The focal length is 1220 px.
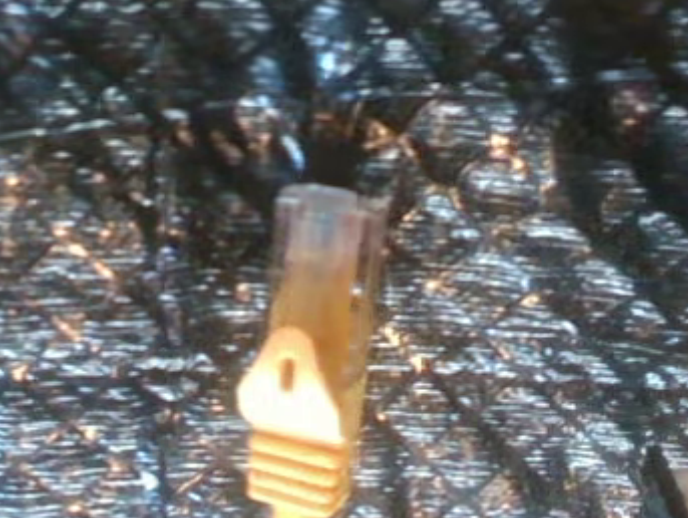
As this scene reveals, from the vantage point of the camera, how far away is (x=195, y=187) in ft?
0.452

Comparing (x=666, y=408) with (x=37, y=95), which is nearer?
(x=37, y=95)

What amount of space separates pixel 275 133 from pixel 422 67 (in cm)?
1.8

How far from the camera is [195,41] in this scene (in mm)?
130

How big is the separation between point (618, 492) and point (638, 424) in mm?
10

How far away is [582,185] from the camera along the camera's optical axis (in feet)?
0.465

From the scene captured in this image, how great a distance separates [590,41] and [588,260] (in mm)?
27

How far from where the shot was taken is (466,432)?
156 mm

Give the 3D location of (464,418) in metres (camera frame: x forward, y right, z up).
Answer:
(0.155, 0.015, -0.020)

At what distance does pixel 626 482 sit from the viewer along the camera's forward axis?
16.2cm

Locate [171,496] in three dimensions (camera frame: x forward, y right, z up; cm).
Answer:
(15.7, -2.2, -3.0)

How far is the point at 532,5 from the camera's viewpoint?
5.17 inches

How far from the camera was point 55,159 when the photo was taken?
13.4cm

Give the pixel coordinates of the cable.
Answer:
[307,378]

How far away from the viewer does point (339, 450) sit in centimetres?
14.0

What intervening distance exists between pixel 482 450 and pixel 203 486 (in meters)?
0.036

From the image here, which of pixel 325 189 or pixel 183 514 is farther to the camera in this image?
pixel 183 514
